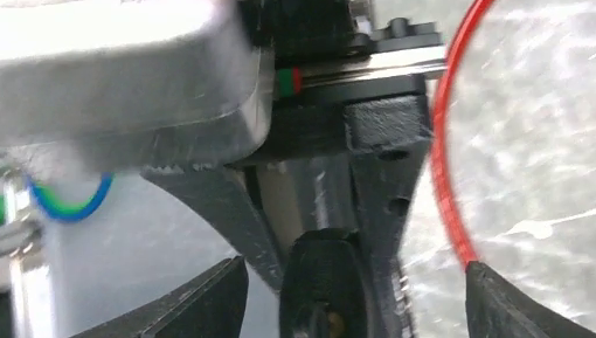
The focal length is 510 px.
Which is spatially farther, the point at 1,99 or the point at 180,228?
the point at 180,228

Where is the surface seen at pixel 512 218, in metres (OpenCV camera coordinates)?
(0.183, 0.041, 0.409)

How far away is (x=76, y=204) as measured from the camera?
0.714 meters

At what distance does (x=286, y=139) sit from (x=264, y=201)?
0.023m

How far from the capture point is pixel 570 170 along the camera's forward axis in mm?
389

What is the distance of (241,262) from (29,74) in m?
0.088

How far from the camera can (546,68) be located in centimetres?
41.2

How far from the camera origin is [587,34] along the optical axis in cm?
39.7

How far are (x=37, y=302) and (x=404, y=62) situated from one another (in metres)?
0.760

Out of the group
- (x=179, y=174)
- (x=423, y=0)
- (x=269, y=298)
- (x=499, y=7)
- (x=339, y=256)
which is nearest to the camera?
(x=179, y=174)

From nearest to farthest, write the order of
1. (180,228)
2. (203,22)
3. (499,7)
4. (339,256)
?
(203,22), (339,256), (499,7), (180,228)

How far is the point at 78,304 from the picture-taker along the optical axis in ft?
2.286

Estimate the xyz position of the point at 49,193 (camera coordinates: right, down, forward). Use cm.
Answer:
(-33.6, 3.6, 74.8)

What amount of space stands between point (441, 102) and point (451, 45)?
5.3 cm

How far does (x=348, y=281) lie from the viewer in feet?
0.521

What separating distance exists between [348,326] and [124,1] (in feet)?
0.393

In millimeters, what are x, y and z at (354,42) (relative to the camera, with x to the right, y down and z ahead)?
(14, -30, 124)

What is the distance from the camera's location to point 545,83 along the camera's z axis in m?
0.410

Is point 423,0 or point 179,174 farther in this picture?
point 423,0

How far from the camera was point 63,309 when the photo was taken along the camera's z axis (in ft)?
2.343

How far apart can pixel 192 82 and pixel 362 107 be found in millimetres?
59

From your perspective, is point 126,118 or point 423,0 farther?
point 423,0

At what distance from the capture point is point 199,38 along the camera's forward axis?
2.71 inches
